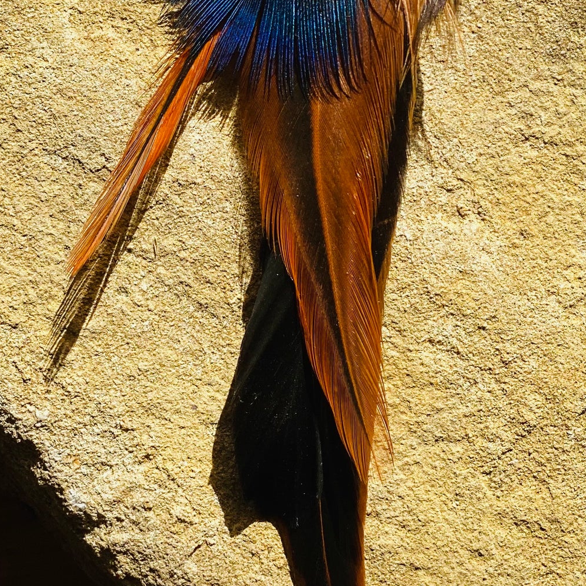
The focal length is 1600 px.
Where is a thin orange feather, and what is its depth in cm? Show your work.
Pixel: (143, 149)
Opposite edges: (70, 272), (214, 35)
Apparent size = sqrt((214 - 70)^2 + (272 - 35)^2) = 277 px
Real size: about 4.3 cm
Distance from the camera = focal length * real size / apparent size = 1600 * 4.3 / 277 = 24.8 cm
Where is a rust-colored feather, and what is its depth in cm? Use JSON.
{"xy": [337, 204], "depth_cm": 24.8}
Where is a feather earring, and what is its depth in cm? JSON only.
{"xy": [325, 131], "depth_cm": 25.0}
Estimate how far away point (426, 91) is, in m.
0.26
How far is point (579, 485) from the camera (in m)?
0.25
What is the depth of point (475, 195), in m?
0.26
